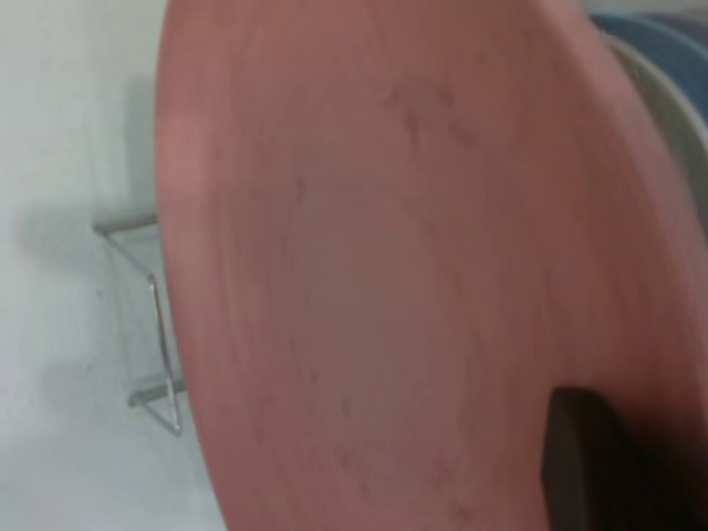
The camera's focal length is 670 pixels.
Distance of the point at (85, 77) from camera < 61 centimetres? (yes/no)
yes
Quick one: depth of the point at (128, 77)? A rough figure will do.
roughly 33 centimetres
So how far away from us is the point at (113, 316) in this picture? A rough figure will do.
roughly 33 centimetres
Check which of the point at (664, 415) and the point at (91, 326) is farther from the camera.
the point at (91, 326)
